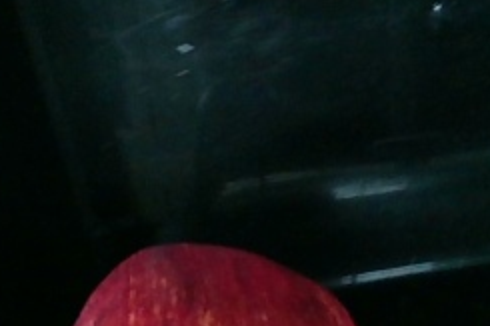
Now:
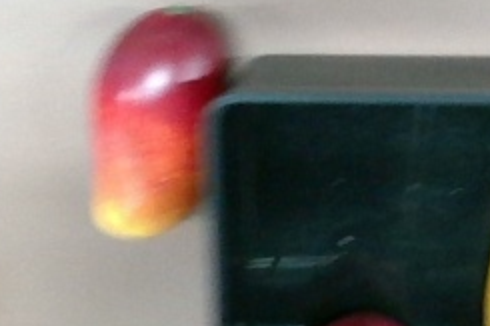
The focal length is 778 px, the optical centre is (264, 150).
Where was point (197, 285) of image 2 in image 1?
out of view
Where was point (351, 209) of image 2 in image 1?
[182, 1]
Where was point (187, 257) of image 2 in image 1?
out of view
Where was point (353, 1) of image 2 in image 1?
out of view
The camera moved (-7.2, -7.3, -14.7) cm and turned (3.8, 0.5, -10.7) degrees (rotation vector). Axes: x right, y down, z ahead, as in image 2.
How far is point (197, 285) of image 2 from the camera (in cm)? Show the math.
Same point in image 1: out of view, so can't triangulate
Depth by eye ≈ 45.3 cm
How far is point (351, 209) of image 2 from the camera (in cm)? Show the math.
Same point in image 1: (182, 1)
Lens distortion: small
With the camera's turn undone = (182, 1) rotated by (-3.8, -0.5, 10.7) degrees = (200, 40)
Disparity in y = 40 - 209 = -169 px
Pixels from centre = 40 - 150 = -110 px
Depth = (focal length * move down - pixels from centre * move ahead) / disparity = (778 * (-7.3) - (-110) * (-14.7)) / (-169) = (-5679.4 - 1617) / (-169) = -7296.4 / (-169) = 43.2 cm
